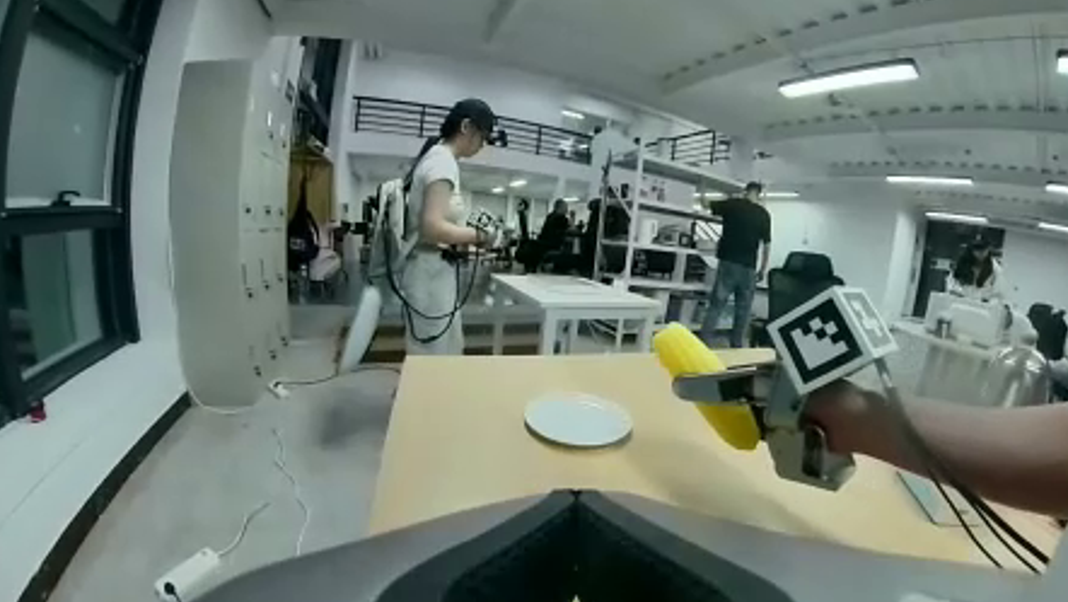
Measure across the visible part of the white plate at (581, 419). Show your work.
Real size: about 14.9 cm
Edge pixels: (525, 420), (631, 420)
Size in the image = 631 - 525 = 106 px
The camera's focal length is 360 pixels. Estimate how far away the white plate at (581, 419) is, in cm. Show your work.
Distance from the camera = focal length * real size / size in the image = 360 * 14.9 / 106 = 50.6 cm
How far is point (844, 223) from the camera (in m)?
4.923
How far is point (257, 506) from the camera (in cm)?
99.8
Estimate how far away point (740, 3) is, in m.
1.931
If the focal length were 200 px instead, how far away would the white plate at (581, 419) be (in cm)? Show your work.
Distance from the camera = focal length * real size / size in the image = 200 * 14.9 / 106 = 28.1 cm
